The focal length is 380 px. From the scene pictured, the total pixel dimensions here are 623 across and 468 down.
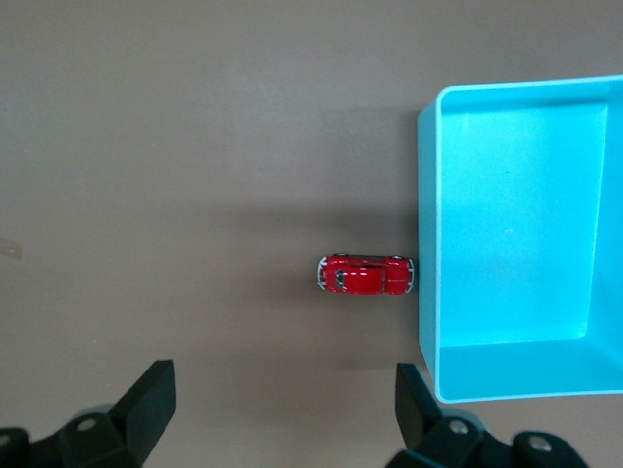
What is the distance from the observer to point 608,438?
1.708ft

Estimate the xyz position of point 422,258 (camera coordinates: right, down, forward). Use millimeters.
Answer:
(127, 27, 439)

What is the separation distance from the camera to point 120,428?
0.369 ft

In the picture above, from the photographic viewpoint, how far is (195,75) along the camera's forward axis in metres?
0.426

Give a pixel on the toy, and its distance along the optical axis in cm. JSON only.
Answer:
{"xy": [364, 275], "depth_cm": 42.9}

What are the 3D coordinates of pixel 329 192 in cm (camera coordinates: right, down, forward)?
(1.9, -5.2, 45.3)

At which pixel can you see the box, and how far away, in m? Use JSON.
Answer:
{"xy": [428, 244], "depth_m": 0.404}

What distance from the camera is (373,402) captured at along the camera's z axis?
510 mm

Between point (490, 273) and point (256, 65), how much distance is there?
0.376 metres

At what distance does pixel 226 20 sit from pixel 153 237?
0.870 feet

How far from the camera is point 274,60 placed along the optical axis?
0.423m

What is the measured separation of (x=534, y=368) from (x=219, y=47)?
1.694 ft

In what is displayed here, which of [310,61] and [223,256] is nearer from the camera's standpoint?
[310,61]

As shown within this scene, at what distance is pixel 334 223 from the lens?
0.461 metres

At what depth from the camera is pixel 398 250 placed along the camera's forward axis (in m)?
0.468

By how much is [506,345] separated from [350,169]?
307 millimetres

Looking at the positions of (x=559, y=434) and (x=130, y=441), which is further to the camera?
(x=559, y=434)

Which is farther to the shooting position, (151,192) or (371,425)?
(371,425)

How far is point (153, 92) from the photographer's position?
0.430 metres
